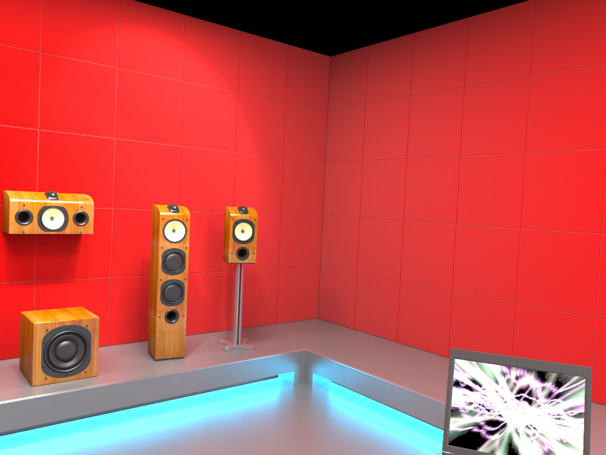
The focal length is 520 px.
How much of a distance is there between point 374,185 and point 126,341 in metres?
2.35

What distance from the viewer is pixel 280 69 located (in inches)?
182

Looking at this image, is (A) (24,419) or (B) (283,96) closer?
(A) (24,419)

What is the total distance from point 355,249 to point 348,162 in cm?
79

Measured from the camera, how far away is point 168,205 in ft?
11.7

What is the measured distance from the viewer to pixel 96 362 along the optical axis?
3.16m

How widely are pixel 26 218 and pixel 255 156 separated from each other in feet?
6.18

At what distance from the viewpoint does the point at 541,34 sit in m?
3.38

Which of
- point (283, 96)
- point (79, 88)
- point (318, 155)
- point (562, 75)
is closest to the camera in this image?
point (562, 75)

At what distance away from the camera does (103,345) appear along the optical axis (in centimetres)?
379

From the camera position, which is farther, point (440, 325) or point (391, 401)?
point (440, 325)

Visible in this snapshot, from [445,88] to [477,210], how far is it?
97 centimetres

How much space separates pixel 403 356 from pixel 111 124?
8.87 feet

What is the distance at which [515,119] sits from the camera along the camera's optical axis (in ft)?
11.5

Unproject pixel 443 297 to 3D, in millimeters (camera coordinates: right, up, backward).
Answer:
(1057, -528, -3948)

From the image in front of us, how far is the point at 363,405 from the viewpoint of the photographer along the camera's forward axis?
3.56m

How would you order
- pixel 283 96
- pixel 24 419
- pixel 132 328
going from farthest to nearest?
pixel 283 96 > pixel 132 328 > pixel 24 419

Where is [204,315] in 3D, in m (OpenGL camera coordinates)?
(-0.81, -0.72, -4.29)

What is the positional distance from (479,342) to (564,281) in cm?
76

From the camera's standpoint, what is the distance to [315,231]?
4.99 metres

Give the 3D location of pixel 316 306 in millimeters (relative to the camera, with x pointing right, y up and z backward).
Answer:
(134, -761, -5058)

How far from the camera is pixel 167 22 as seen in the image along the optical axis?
155 inches
